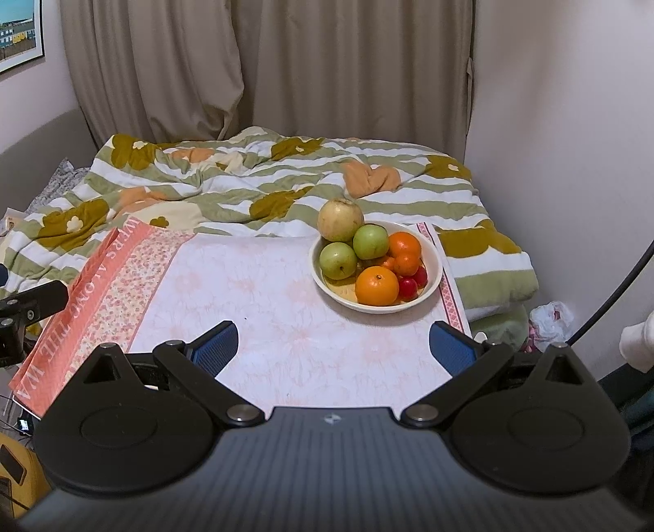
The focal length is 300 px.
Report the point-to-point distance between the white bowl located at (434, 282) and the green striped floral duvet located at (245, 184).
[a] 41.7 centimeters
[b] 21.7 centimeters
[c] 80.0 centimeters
[c] 80.0 centimeters
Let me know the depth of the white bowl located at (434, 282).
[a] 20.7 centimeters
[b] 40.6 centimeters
[b] 40.6 centimeters
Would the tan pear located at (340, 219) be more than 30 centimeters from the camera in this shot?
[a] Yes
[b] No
[a] Yes
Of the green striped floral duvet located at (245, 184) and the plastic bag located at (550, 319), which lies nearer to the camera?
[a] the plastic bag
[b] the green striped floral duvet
[a] the plastic bag
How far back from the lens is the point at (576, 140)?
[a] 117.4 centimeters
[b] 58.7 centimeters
[b] 58.7 centimeters
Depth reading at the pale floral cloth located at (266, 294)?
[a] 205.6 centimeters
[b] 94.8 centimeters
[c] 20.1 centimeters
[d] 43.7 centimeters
[d] 43.7 centimeters
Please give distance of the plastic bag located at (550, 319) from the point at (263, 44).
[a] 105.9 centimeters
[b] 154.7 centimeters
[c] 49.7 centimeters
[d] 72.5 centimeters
[b] 154.7 centimeters
